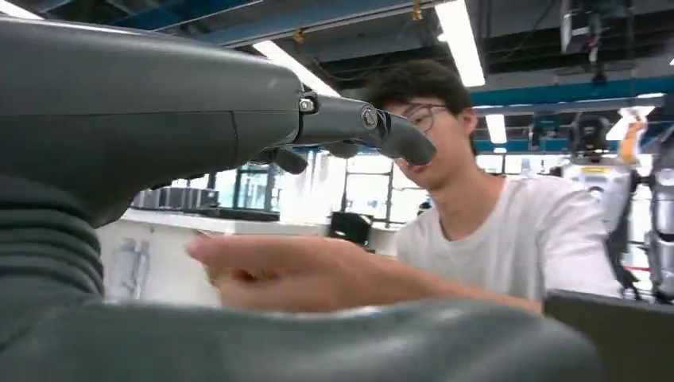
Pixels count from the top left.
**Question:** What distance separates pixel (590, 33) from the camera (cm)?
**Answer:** roughly 167.1 cm

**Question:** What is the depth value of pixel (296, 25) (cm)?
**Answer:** roughly 271.5 cm

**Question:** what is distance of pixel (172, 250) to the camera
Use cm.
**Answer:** roughly 75.2 cm

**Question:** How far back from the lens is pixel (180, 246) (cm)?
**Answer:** roughly 74.1 cm

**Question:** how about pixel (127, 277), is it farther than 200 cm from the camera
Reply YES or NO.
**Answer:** NO

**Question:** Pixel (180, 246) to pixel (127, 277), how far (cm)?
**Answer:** roughly 15.9 cm

